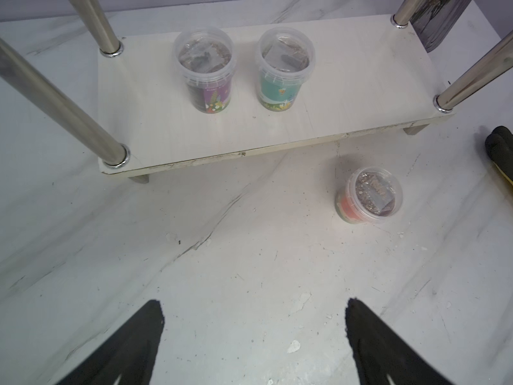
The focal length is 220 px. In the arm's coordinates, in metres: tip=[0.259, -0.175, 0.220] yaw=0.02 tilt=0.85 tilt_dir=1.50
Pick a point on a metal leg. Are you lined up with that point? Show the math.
Metal leg: pixel (511, 46)
Going straight down, the gripper lands at: (242, 291)
Offset right in the picture ≈ 0.285 m
Offset up in the picture ≈ 0.233 m
Picture right, in the arm's axes = (cos(yaw), sin(yaw)) = (cos(0.02), sin(0.02)) = (1.000, 0.020)
Picture up, in the arm's axes = (-sin(yaw), cos(yaw)) = (-0.020, 1.000)
Move = offset right × picture right + offset up × picture up = 0.285 × (1.000, 0.020) + 0.233 × (-0.020, 1.000) = (0.280, 0.239) m
Target = tip + move = (0.259, -0.175) + (0.280, 0.239) = (0.539, 0.064) m
Length of the move = √(0.280² + 0.239²) = 0.368 m
Lined up (within 0.02 m)? 0.368 ≥ 0.02, so no
